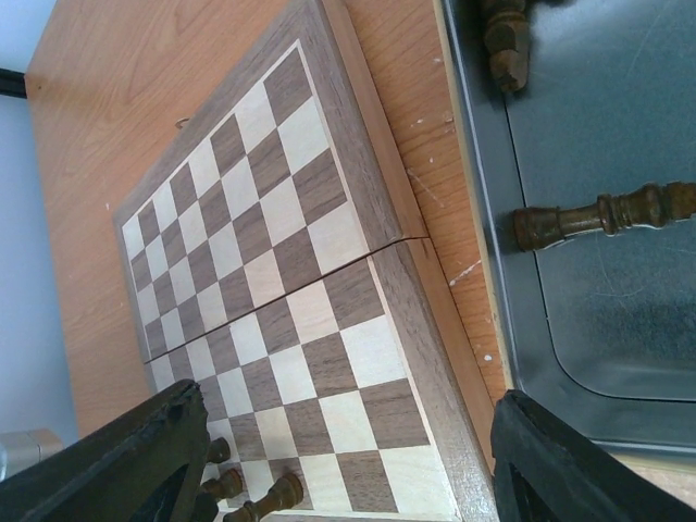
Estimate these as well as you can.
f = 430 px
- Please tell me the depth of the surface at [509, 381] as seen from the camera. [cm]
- That's 12.7 cm.
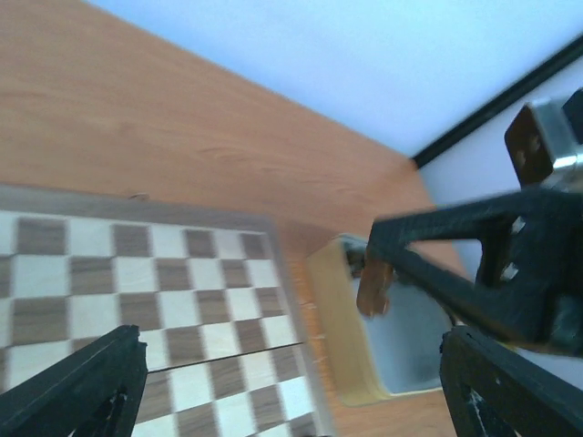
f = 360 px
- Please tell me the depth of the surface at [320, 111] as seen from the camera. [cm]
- That's 72.4 cm.
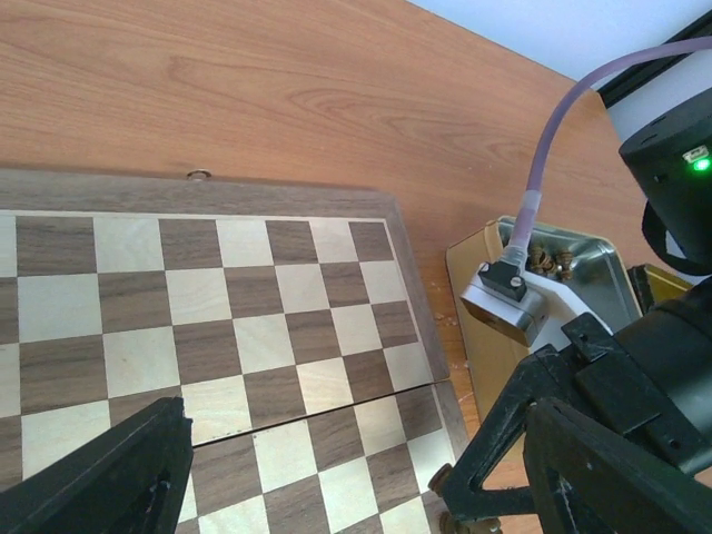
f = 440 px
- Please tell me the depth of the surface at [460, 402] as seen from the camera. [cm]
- That's 32.7 cm.
